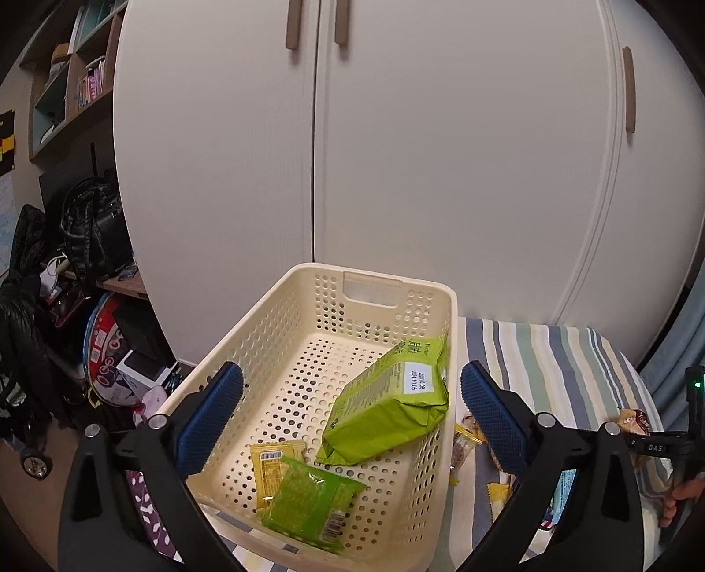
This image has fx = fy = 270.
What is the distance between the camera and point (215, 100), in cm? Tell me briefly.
Along the camera's viewing axis, point (215, 100) is 27.9 cm out.
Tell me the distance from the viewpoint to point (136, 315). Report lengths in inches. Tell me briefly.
In this image, the depth of point (136, 315) is roughly 23.9 in.
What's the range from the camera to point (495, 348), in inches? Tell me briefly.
The camera is separated from point (495, 348) by 14.0 in.
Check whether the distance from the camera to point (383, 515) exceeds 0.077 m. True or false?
true
